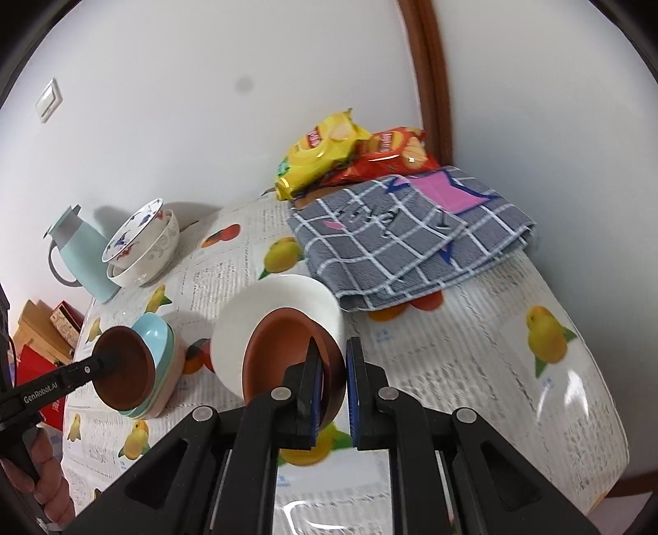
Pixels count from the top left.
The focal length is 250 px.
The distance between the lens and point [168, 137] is 37.5 cm.
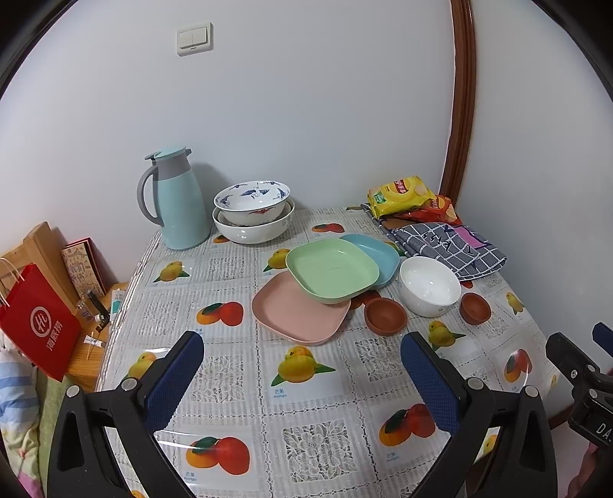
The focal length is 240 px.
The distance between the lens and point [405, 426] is 23.3 cm.
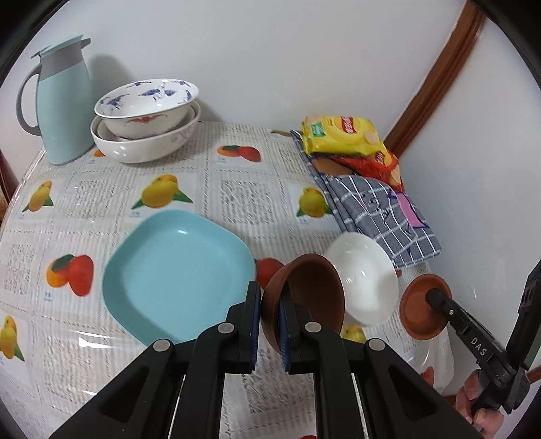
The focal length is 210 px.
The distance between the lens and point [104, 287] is 15.2 cm.
